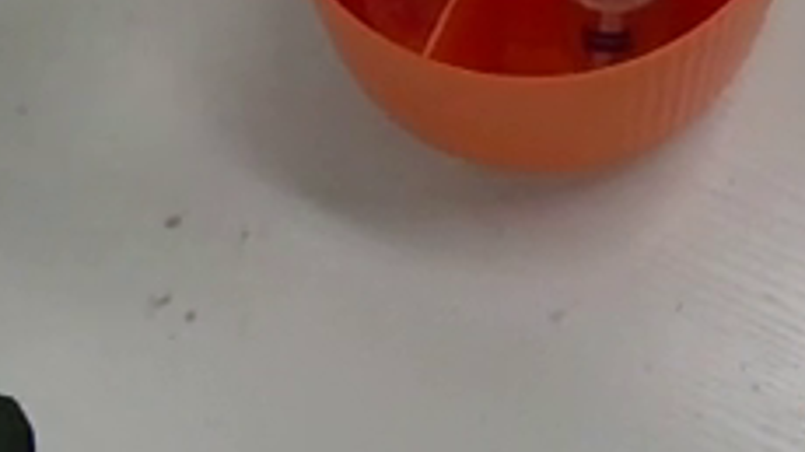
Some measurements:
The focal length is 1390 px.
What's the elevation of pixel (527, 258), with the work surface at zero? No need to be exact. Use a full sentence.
Pixel (527, 258) is 0mm above the work surface.
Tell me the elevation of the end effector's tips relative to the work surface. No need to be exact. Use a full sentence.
The tool tip's height over the work surface is 274mm.
